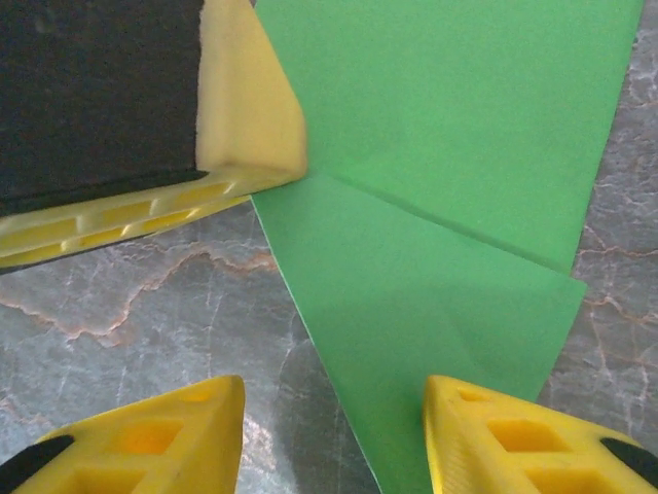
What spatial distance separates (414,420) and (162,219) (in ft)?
0.264

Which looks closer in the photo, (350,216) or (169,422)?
(169,422)

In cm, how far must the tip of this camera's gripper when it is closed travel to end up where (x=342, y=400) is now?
2.1

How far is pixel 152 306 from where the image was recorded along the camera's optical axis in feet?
0.446

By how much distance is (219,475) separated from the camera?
0.257 ft

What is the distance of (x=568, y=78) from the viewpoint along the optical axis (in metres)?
0.115

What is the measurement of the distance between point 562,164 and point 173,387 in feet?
0.444

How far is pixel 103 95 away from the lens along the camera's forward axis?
50 mm

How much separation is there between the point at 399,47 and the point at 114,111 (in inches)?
4.06

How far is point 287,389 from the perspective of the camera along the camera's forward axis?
0.391 feet

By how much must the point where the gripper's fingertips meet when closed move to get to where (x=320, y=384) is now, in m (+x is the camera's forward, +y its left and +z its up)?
(0.024, 0.004, -0.006)

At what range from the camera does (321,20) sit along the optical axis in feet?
0.446

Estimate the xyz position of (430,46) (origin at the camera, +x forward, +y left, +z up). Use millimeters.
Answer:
(126, -31, 62)

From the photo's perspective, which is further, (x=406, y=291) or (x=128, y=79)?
(x=406, y=291)

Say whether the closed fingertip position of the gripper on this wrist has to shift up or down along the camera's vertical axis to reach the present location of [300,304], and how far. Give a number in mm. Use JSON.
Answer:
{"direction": "up", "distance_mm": 18}

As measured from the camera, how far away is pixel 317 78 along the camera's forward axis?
0.435 feet

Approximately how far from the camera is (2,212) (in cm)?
4.4

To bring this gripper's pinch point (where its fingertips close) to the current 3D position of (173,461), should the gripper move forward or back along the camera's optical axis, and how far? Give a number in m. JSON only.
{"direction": "back", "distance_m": 0.034}

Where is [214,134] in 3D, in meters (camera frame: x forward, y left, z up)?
(0.057, 0.017, 0.016)

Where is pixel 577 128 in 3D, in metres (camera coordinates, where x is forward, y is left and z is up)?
(0.113, -0.069, 0.033)

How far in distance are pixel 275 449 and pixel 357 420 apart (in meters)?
0.027

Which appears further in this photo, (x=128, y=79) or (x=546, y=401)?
(x=546, y=401)

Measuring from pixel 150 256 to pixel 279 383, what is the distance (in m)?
0.064

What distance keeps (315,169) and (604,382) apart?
97 mm

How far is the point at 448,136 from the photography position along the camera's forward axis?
0.119 meters
